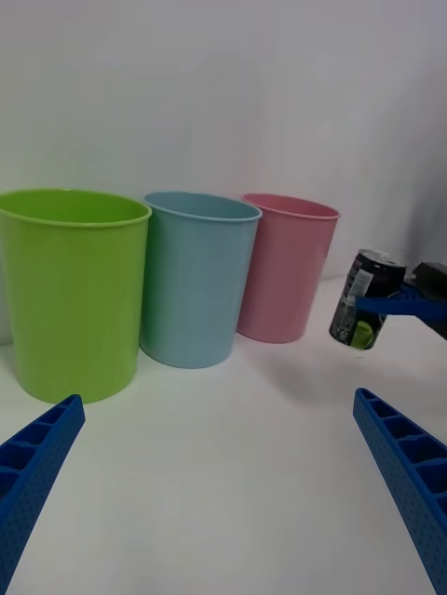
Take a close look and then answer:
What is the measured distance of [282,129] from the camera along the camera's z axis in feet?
2.142

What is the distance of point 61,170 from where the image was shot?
469 millimetres

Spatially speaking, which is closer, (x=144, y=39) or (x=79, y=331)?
(x=79, y=331)

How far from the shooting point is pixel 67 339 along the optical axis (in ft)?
1.274

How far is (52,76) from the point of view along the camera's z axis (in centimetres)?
42.4

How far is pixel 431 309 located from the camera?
14.68 inches

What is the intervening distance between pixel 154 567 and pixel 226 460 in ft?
0.417

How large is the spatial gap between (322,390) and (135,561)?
33.4 cm

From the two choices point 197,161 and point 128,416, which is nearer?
point 128,416

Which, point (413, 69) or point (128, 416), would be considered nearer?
point (128, 416)

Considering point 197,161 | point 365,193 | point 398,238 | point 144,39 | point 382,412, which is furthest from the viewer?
point 398,238

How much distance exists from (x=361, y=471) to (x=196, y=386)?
22.1cm

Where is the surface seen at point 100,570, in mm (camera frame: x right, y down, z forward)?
(-91, 202, 269)

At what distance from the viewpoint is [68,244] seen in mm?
345

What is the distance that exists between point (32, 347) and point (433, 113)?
3.254ft

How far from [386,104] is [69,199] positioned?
2.293 ft

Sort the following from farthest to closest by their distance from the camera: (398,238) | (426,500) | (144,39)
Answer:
1. (398,238)
2. (144,39)
3. (426,500)

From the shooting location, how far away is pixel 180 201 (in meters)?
0.564

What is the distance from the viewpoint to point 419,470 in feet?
0.345

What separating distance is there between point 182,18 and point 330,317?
567 mm

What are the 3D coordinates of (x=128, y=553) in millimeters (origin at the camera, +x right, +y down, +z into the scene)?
(-74, 200, 285)

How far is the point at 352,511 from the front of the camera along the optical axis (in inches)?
13.81

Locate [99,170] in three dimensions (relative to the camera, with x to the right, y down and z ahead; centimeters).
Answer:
(-16.7, -17.6, 49.5)
